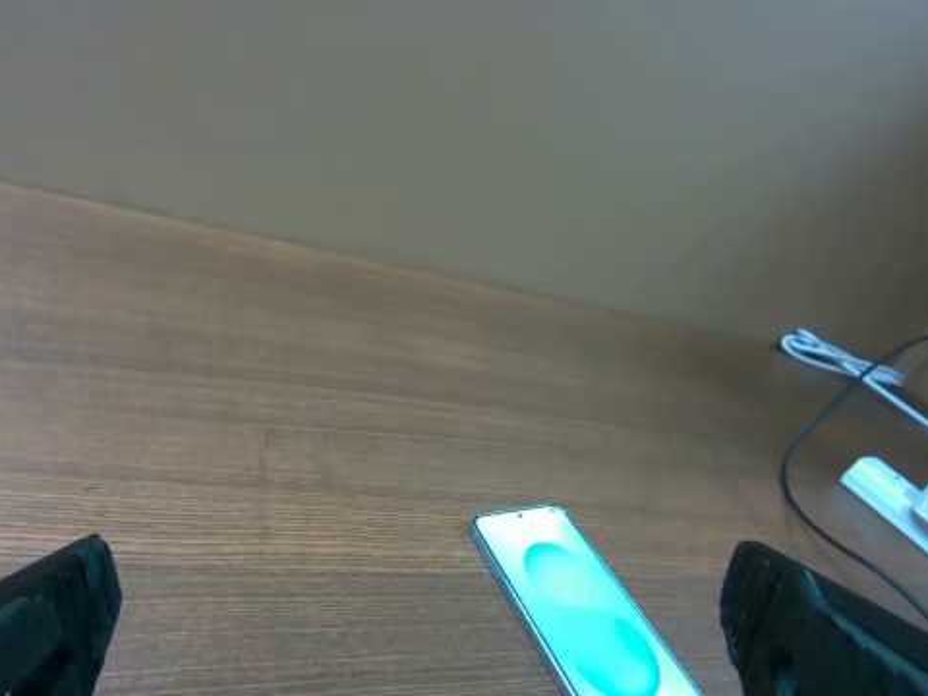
Query: How far do the fingertips need to slide left or right to match up with the phone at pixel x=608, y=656? A rough figure will do. Don't use digits.
Result: nine centimetres right
Query: Give me the depth of the phone. A rough figure will do. Don't use digits.
Result: thirty-one centimetres
